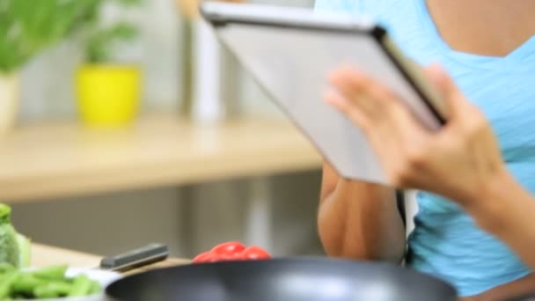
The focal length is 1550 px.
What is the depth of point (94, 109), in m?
3.63
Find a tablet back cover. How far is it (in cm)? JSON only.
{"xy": [307, 84], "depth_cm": 159.5}
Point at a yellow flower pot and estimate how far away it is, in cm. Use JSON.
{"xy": [108, 94], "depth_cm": 361.8}
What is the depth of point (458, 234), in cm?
198.8
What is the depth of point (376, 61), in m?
1.48
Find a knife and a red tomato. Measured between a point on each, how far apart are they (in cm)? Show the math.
Knife: at (135, 258), depth ≈ 192.3 cm
Red tomato: at (228, 248), depth ≈ 188.4 cm
Difference across the image ≈ 11.8 cm
Depth difference = 192.3 - 188.4 = 3.9 cm
Straight-line distance = √(difference across the image² + depth difference²) = √(11.8² + 3.9²) = 12.4 cm
